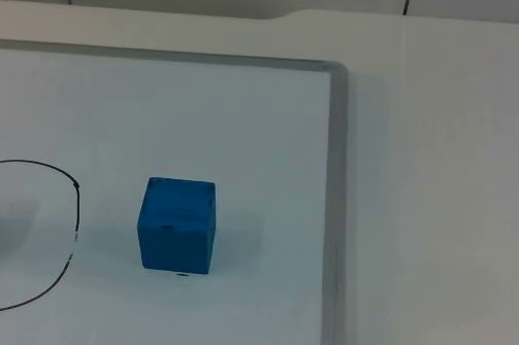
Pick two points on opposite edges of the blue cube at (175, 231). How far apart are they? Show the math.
True size ≈ 6.7 cm
Edge pixels: (172, 270), (181, 179)
Size in the image = √((181 − 172)² + (270 − 179)²) = 91 px
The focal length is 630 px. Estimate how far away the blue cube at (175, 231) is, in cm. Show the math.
Distance from the camera = focal length × true size ÷ size in the image = 630 × 6.7 ÷ 91 = 46.4 cm
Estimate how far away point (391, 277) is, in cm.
46.3
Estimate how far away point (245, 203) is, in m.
0.51
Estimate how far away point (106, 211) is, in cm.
50.9
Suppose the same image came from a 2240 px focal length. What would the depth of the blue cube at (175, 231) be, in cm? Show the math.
Distance from the camera = focal length × true size ÷ size in the image = 2240 × 6.7 ÷ 91 = 164.9 cm
